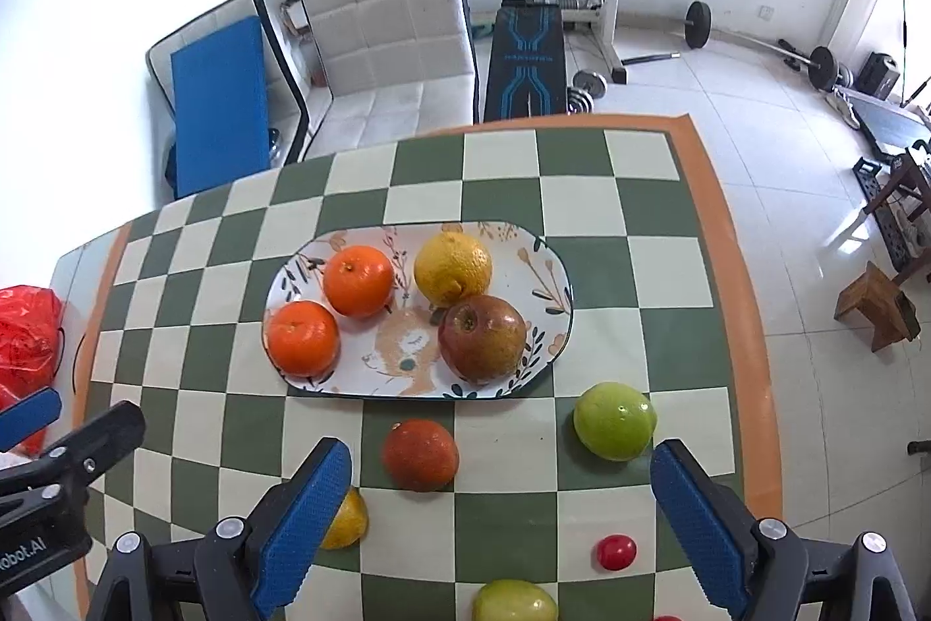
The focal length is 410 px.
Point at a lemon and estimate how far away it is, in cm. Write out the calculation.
Location: (453, 267)
Edge pixels: (415, 279), (488, 251)
Size in pixels = √((488 - 415)² + (279 - 251)²) = 78 px
Physical size ≈ 5.9 cm
Distance from the camera = focal length × physical size / size in pixels = 410 × 5.9 / 78 = 31.0 cm
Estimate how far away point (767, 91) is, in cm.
144.4
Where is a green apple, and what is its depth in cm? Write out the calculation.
Location: (615, 421)
Edge pixels: (605, 459), (623, 383)
Size in pixels = √((623 - 605)² + (459 - 383)²) = 78 px
Physical size ≈ 5.5 cm
Distance from the camera = focal length × physical size / size in pixels = 410 × 5.5 / 78 = 28.9 cm
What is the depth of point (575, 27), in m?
1.620
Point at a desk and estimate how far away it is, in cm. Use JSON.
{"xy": [667, 306], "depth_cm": 33.5}
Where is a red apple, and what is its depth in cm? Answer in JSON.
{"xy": [483, 339], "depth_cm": 27.1}
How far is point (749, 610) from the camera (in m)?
0.047
